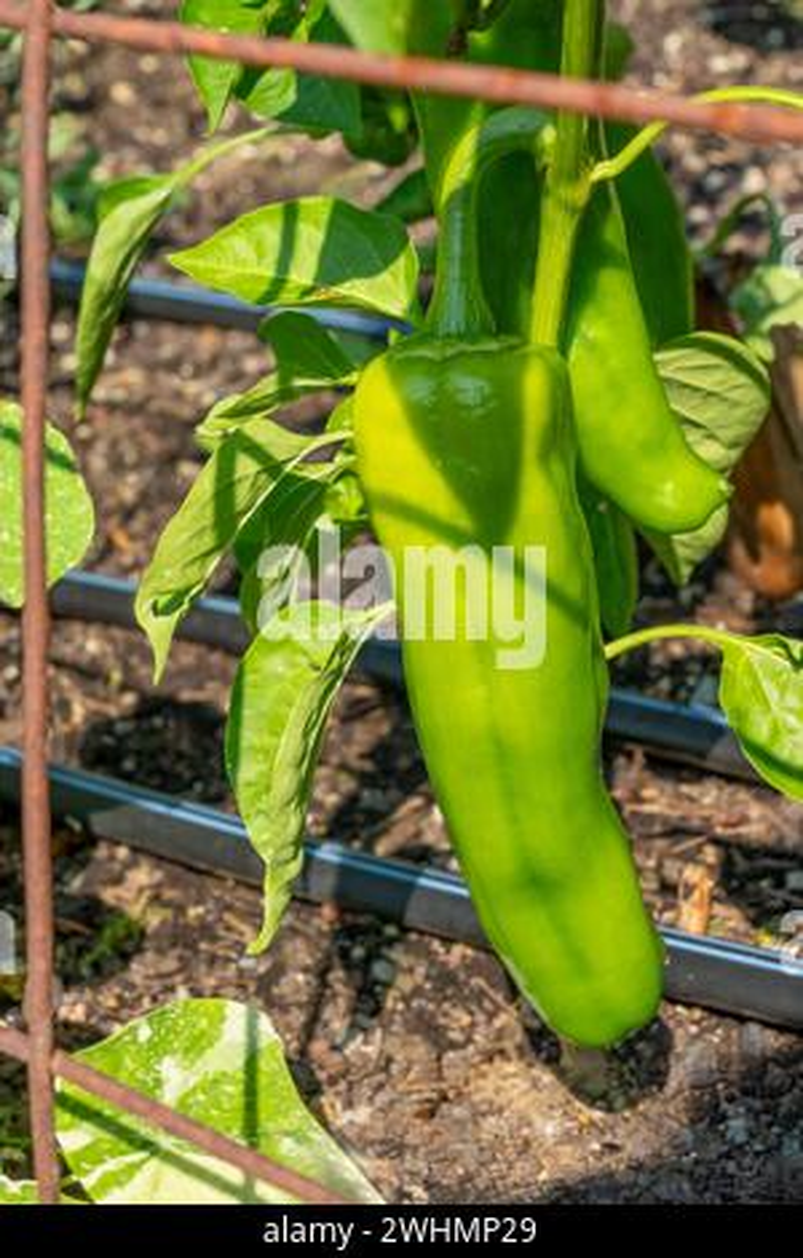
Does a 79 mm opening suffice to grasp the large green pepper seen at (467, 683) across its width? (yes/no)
yes
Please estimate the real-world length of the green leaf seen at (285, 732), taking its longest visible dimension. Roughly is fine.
roughly 84 mm
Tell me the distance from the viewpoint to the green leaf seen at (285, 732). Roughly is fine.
roughly 776 mm
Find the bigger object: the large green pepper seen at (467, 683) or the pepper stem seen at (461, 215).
the large green pepper
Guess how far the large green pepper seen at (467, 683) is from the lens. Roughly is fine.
roughly 763 mm
